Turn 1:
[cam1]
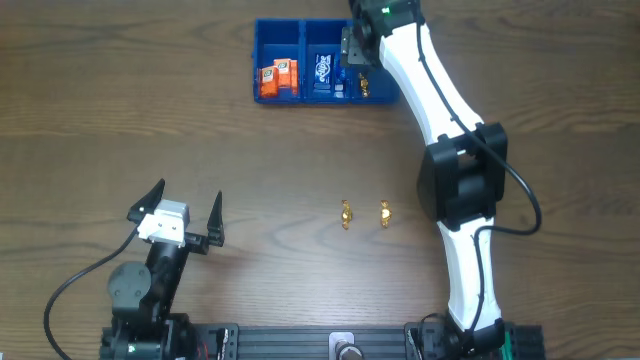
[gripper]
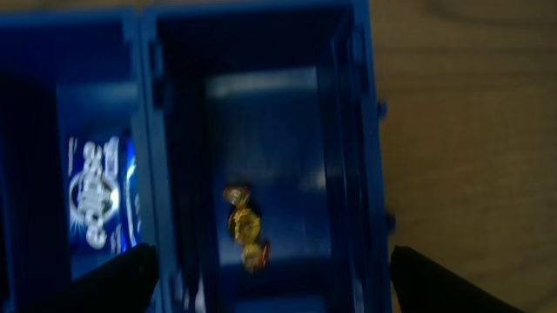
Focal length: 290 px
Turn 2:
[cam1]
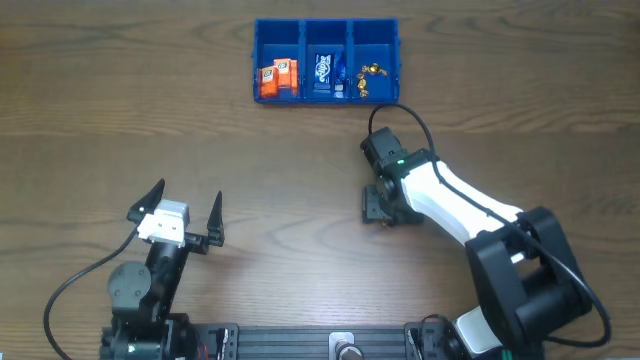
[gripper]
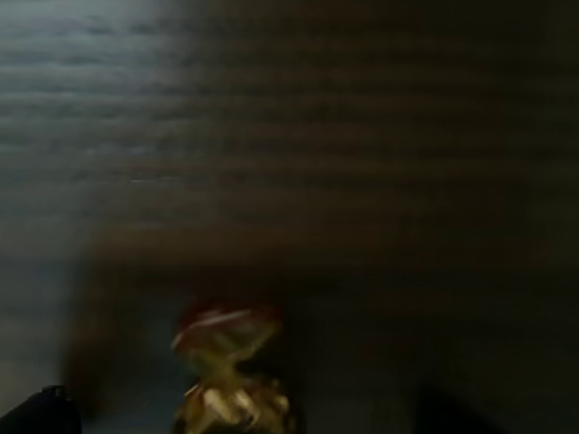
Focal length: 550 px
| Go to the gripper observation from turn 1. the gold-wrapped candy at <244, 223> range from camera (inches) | 7.5 |
